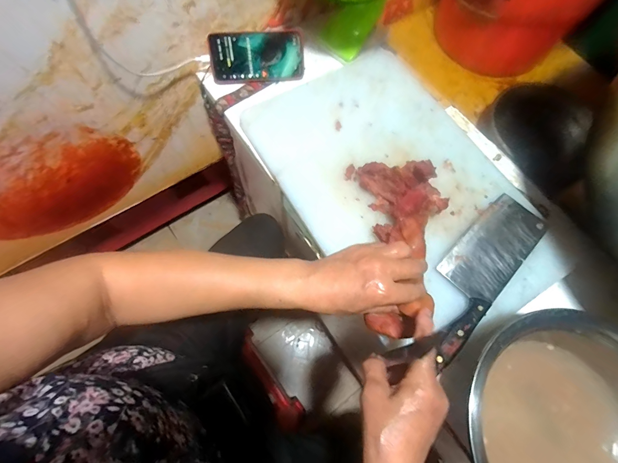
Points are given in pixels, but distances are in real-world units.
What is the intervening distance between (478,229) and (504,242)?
0.042m

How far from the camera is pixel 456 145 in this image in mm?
526

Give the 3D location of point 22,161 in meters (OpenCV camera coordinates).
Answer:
(-0.492, -0.121, 0.525)

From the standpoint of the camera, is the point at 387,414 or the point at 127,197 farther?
the point at 127,197

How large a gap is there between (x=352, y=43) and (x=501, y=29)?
0.988 ft

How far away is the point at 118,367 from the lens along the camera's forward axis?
0.367 metres

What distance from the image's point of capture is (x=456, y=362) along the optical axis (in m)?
0.403

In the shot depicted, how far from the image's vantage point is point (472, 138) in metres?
0.551

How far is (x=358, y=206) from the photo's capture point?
467 millimetres

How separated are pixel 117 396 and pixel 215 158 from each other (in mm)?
654

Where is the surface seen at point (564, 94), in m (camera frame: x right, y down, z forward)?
(0.501, -0.270, 0.599)

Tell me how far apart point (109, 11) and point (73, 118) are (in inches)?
7.34

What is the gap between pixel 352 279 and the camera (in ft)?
1.044

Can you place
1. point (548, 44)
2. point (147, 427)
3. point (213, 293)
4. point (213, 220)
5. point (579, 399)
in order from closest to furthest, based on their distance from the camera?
point (147, 427) < point (213, 293) < point (579, 399) < point (548, 44) < point (213, 220)

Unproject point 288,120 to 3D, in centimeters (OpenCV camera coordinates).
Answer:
(-3.4, -18.9, 51.6)

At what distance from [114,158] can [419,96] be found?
0.616 metres

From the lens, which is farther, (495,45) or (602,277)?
(495,45)

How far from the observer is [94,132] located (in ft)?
1.844

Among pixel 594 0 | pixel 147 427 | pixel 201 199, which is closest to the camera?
pixel 147 427

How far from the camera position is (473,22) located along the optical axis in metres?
0.627

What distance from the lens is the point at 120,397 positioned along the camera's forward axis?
23.1 centimetres

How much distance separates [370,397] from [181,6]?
0.611m

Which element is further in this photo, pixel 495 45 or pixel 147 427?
pixel 495 45
